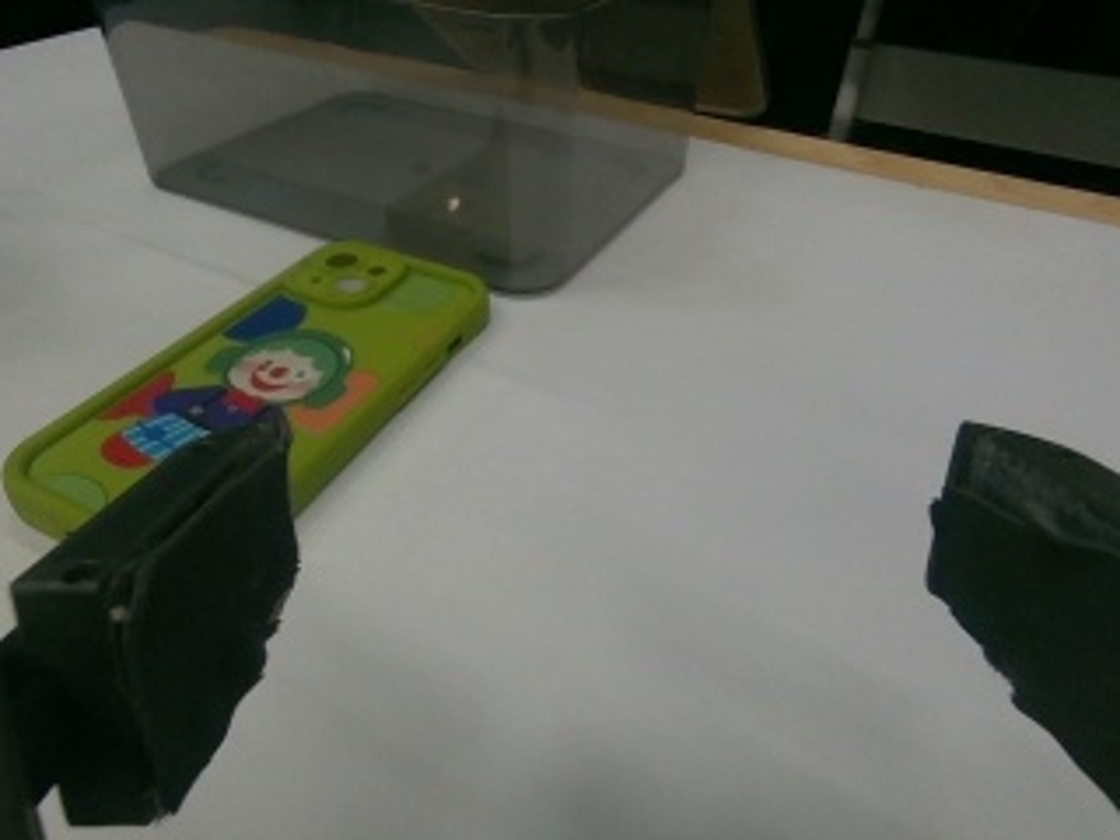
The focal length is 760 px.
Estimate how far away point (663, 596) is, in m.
0.187
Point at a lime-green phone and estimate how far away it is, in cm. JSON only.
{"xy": [320, 351], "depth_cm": 24.5}
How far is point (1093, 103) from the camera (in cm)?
136.5
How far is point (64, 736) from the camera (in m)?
0.062
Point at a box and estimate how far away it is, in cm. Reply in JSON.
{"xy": [407, 127], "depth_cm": 26.9}
